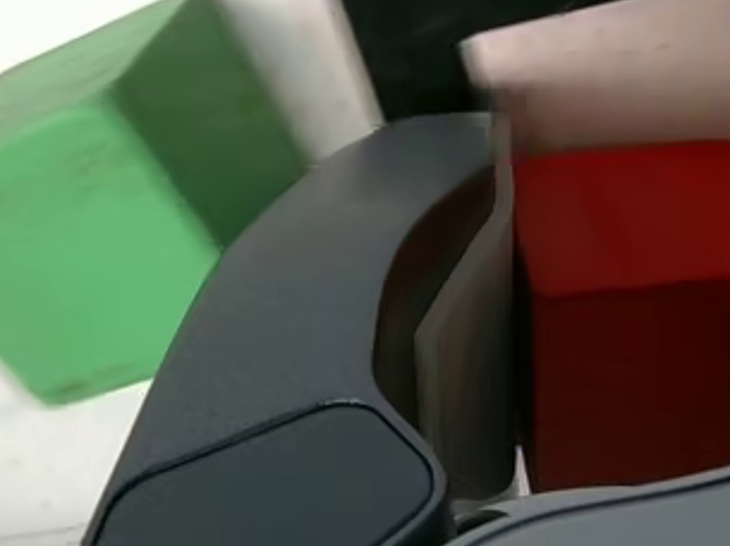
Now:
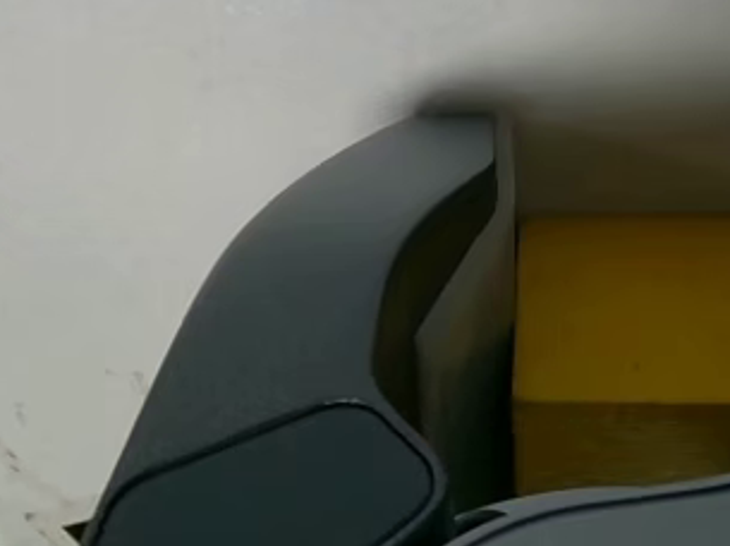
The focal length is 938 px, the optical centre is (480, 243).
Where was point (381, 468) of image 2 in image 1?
on the gripper
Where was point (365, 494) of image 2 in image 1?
on the gripper
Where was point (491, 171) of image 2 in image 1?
on the gripper
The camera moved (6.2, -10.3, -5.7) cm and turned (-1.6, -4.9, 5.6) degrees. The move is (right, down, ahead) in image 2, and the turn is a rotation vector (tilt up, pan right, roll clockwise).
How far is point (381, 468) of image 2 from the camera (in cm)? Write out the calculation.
In image 1: it moves with the camera, so can't triangulate
Depth by eye ≈ 7.2 cm
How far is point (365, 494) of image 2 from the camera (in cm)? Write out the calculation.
In image 1: it moves with the camera, so can't triangulate
Depth by eye ≈ 7.0 cm
